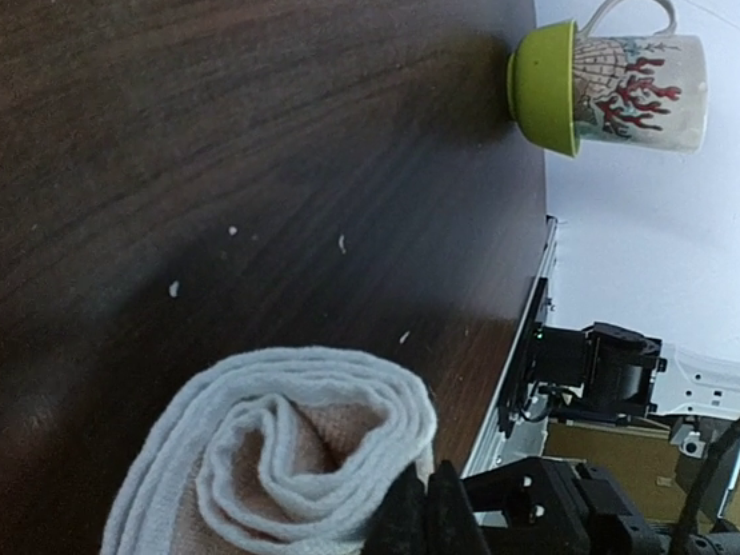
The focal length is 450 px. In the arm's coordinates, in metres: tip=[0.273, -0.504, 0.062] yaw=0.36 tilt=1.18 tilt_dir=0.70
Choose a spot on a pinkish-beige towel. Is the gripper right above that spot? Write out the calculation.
Pinkish-beige towel: pixel (278, 451)
Going straight down, the gripper lands at: (254, 427)
Gap right in the picture: about -0.019 m (measured in the arm's xy plane; from this camera angle, the point appears right of the landing spot)
Gap up in the picture: about 0.011 m (measured in the arm's xy plane; from this camera angle, the point appears below the landing spot)
Picture right, in the arm's axes = (cos(yaw), sin(yaw)) = (cos(0.36), sin(0.36)) = (0.936, 0.352)
Picture up, in the arm's axes = (-sin(yaw), cos(yaw)) = (-0.352, 0.936)
Move = gap right * picture right + gap up * picture up = -0.019 * (0.936, 0.352) + 0.011 * (-0.352, 0.936) = (-0.022, 0.004) m
Goal = tip + move = (0.273, -0.504) + (-0.022, 0.004) = (0.251, -0.500) m
Length of the move = sqrt((-0.022)^2 + 0.004^2) = 0.022 m
Lined up (within 0.02 m)? 0.022 >= 0.02, so no
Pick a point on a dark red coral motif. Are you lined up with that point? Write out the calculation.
Dark red coral motif: pixel (627, 108)
Going straight down, the gripper lands at: (254, 427)
Gap right in the picture: about 0.243 m
Gap up in the picture: about 0.130 m
Picture right, in the arm's axes = (cos(yaw), sin(yaw)) = (cos(0.36), sin(0.36)) = (0.936, 0.352)
Picture up, in the arm's axes = (-sin(yaw), cos(yaw)) = (-0.352, 0.936)
Move = gap right * picture right + gap up * picture up = 0.243 * (0.936, 0.352) + 0.130 * (-0.352, 0.936) = (0.182, 0.207) m
Goal = tip + move = (0.273, -0.504) + (0.182, 0.207) = (0.455, -0.297) m
Length of the move = sqrt(0.182^2 + 0.207^2) = 0.276 m
Lined up (within 0.02 m)? 0.276 >= 0.02, so no
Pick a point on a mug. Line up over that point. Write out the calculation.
Mug: pixel (576, 84)
Going straight down, the gripper lands at: (254, 427)
Gap right in the picture: about 0.240 m
Gap up in the picture: about 0.147 m
Picture right, in the arm's axes = (cos(yaw), sin(yaw)) = (cos(0.36), sin(0.36)) = (0.936, 0.352)
Picture up, in the arm's axes = (-sin(yaw), cos(yaw)) = (-0.352, 0.936)
Move = gap right * picture right + gap up * picture up = 0.240 * (0.936, 0.352) + 0.147 * (-0.352, 0.936) = (0.173, 0.222) m
Goal = tip + move = (0.273, -0.504) + (0.173, 0.222) = (0.446, -0.282) m
Length of the move = sqrt(0.173^2 + 0.222^2) = 0.281 m
Lined up already (within 0.02 m)? 0.281 >= 0.02, so no
